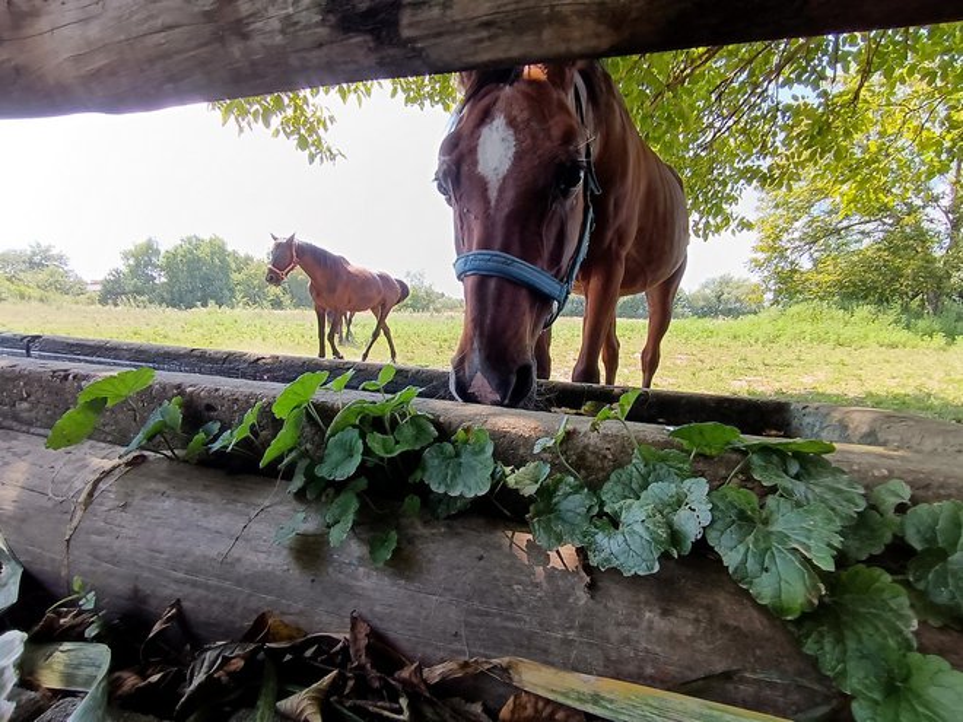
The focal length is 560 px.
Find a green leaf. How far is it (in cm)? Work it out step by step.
Position in the image: (774, 547)
Endpoints: (709, 495), (822, 588)
Apparent size = √((822 - 709)² + (588 - 495)²) = 146 px
Real size ≈ 6.0 cm
Depth = focal length × real size / apparent size = 560 × 6.0 / 146 = 23.0 cm
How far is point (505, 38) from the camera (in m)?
0.26
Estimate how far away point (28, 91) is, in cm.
31.7
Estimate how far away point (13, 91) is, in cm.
31.8
